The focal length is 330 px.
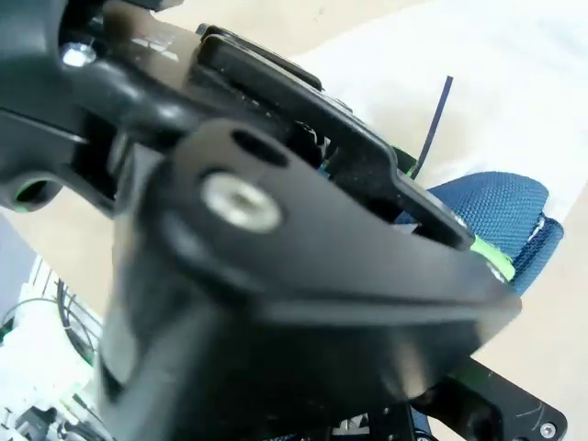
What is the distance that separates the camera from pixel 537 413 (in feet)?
0.194

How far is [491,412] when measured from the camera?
0.066 m

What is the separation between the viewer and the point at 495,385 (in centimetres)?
7.2

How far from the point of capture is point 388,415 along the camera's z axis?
7.2 centimetres

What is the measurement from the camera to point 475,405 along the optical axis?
0.237 feet
